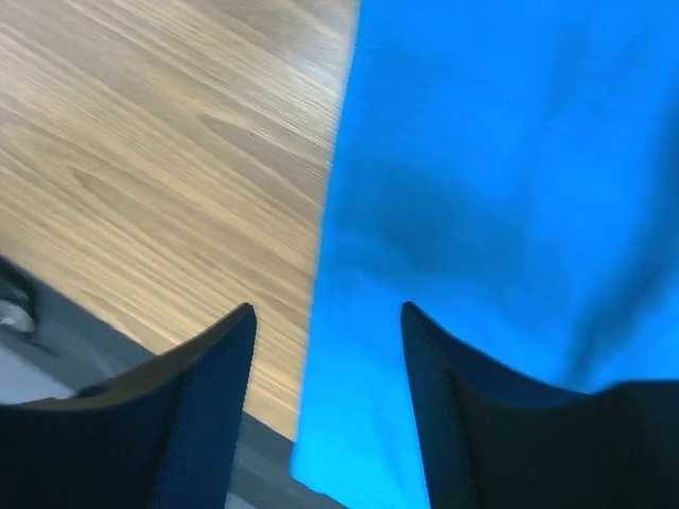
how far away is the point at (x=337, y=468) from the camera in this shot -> Approximately 27.7 cm.
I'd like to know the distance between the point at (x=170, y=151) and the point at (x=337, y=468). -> Approximately 22.2 cm.
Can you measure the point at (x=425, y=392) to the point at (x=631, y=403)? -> Approximately 7.4 cm.
